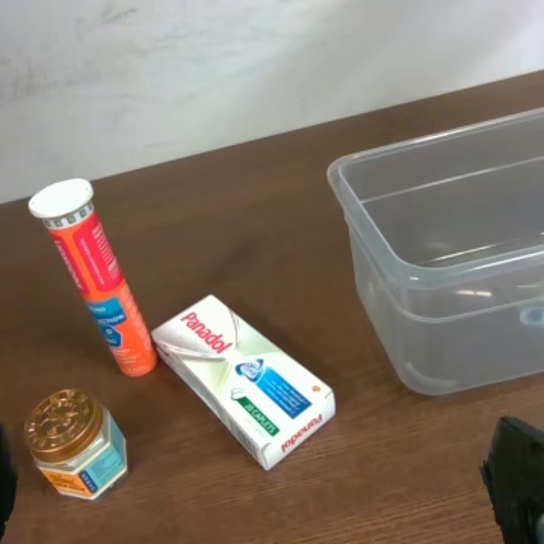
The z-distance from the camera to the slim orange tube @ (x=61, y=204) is 25.5 cm.
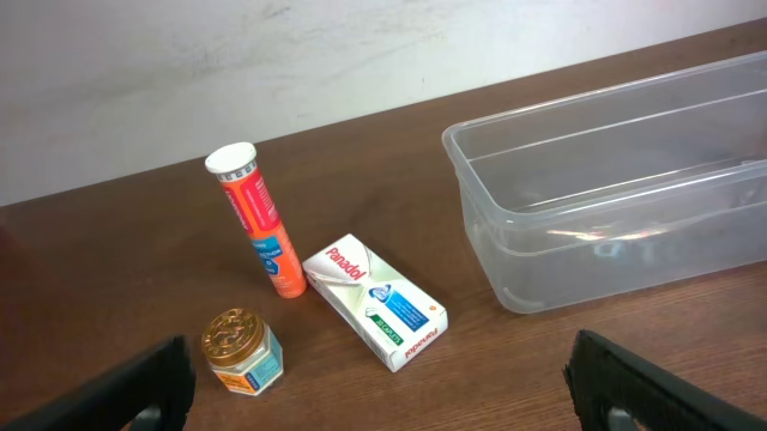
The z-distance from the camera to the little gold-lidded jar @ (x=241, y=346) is 24.3 cm.
